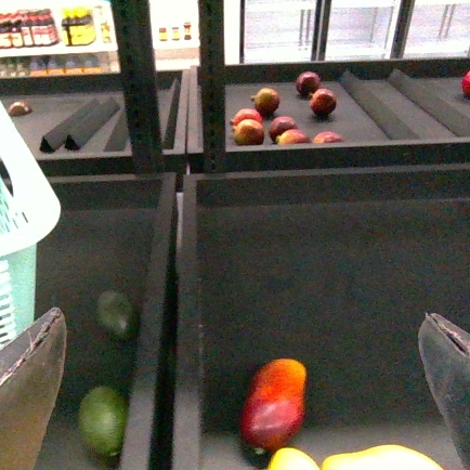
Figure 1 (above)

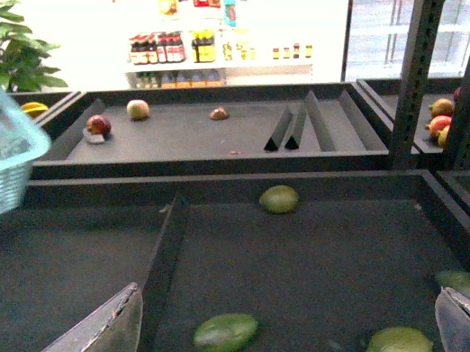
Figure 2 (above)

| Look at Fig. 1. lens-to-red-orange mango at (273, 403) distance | 483 millimeters |
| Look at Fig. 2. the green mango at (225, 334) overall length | 97 millimeters |
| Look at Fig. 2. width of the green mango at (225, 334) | 58 millimeters |
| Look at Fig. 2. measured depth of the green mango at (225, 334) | 529 millimeters |
